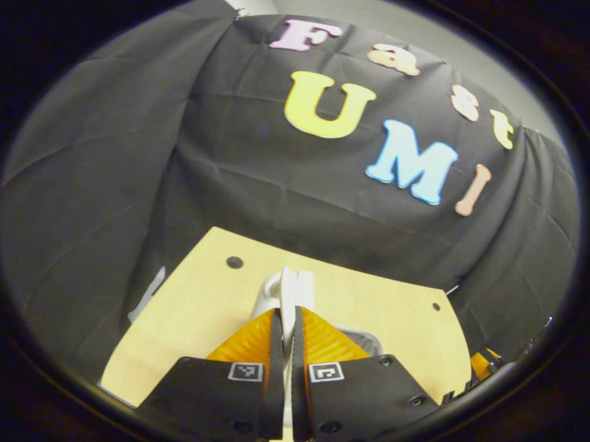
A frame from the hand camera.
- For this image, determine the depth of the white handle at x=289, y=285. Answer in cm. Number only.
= 15.1
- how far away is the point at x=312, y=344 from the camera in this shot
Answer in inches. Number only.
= 3.6
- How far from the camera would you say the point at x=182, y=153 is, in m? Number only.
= 0.868
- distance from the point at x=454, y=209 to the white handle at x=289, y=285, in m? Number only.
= 1.052
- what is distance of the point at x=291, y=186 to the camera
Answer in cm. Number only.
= 87.3
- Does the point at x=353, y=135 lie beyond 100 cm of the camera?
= No.
